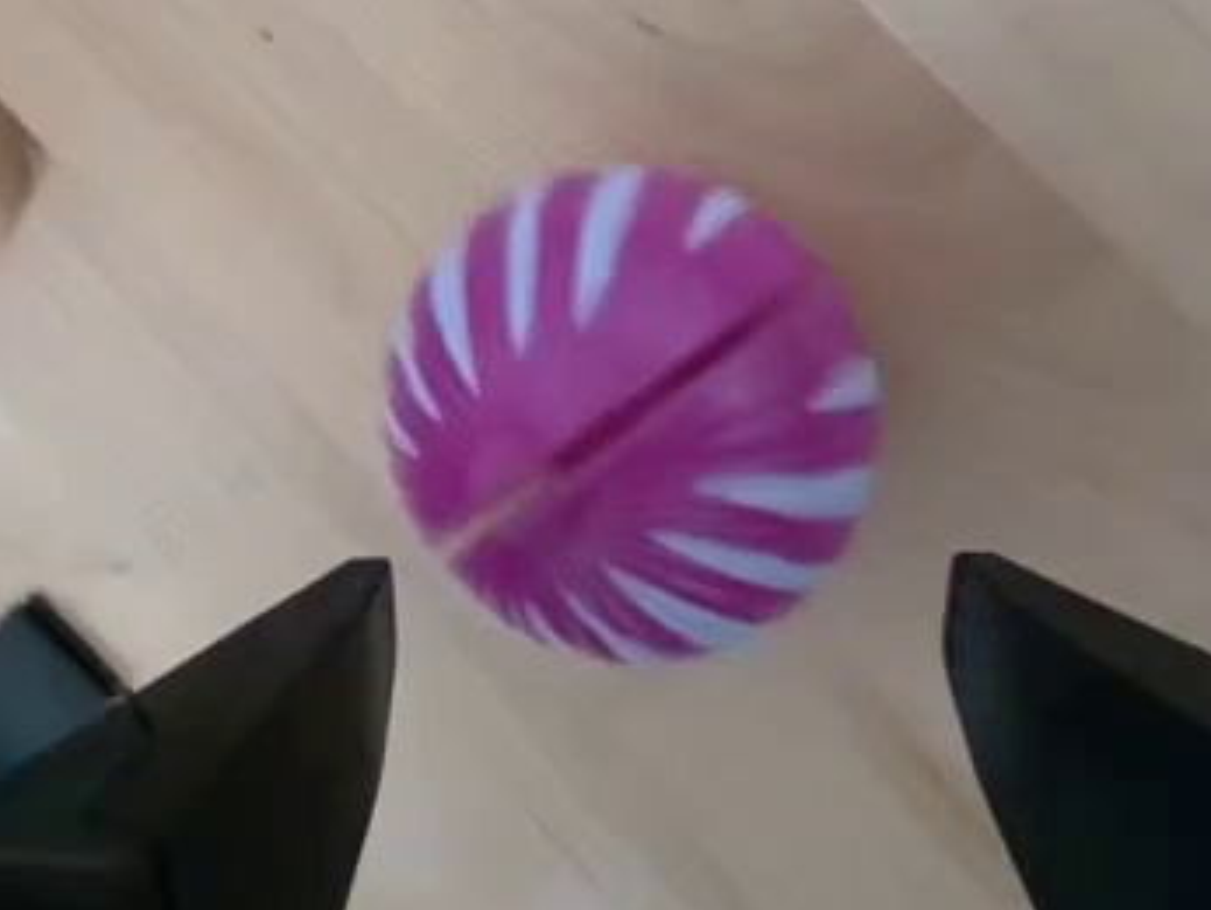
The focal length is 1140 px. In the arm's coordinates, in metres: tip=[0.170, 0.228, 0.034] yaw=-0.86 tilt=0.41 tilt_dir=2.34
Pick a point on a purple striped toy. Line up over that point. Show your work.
Purple striped toy: at (635, 379)
Spot straight below the gripper: (676, 593)
Error right in the image ≈ -0.006 m
Error up in the image ≈ 0.021 m
Image right, in the arm's axes = (cos(yaw), sin(yaw)) = (cos(-0.86), sin(-0.86)) = (0.652, -0.758)
Image up, in the arm's axes = (-sin(yaw), cos(yaw)) = (0.758, 0.652)
Move = error right × image right + error up × image up = -0.006 × (0.652, -0.758) + 0.021 × (0.758, 0.652) = (0.012, 0.018) m
New position = tip + move = (0.170, 0.228) + (0.012, 0.018) = (0.182, 0.246) m
Length of the move = √(0.012² + 0.018²) = 0.022 m
Lined up before moving (within 0.02 m)? 0.022 ≥ 0.02, so no
